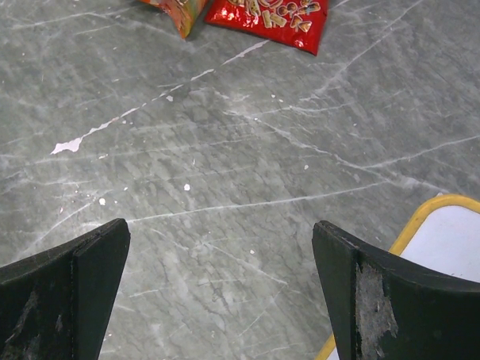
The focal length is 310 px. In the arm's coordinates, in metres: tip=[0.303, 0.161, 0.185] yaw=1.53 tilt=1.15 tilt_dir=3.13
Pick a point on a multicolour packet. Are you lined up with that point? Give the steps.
Multicolour packet: at (184, 12)
Spot straight below the gripper: (239, 249)
Gap right in the picture: about -0.064 m
Gap up in the picture: about 0.279 m
Picture right, in the arm's axes = (cos(yaw), sin(yaw)) = (cos(1.53), sin(1.53)) = (0.041, 0.999)
Picture up, in the arm's axes = (-sin(yaw), cos(yaw)) = (-0.999, 0.041)
Move = gap right * picture right + gap up * picture up = -0.064 * (0.041, 0.999) + 0.279 * (-0.999, 0.041) = (-0.281, -0.052) m
Target = tip + move = (0.303, 0.161) + (-0.281, -0.052) = (0.022, 0.109) m
Distance to move = sqrt((-0.281)^2 + (-0.052)^2) = 0.286 m
Lined up (within 0.02 m)? 0.286 >= 0.02, so no
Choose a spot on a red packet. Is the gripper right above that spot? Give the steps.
Red packet: at (293, 23)
Spot straight below the gripper: (239, 249)
Gap right in the picture: about 0.066 m
Gap up in the picture: about 0.258 m
Picture right, in the arm's axes = (cos(yaw), sin(yaw)) = (cos(1.53), sin(1.53)) = (0.041, 0.999)
Picture up, in the arm's axes = (-sin(yaw), cos(yaw)) = (-0.999, 0.041)
Move = gap right * picture right + gap up * picture up = 0.066 * (0.041, 0.999) + 0.258 * (-0.999, 0.041) = (-0.255, 0.077) m
Target = tip + move = (0.303, 0.161) + (-0.255, 0.077) = (0.048, 0.238) m
Distance to move = sqrt((-0.255)^2 + 0.077^2) = 0.266 m
Lined up (within 0.02 m)? 0.266 >= 0.02, so no
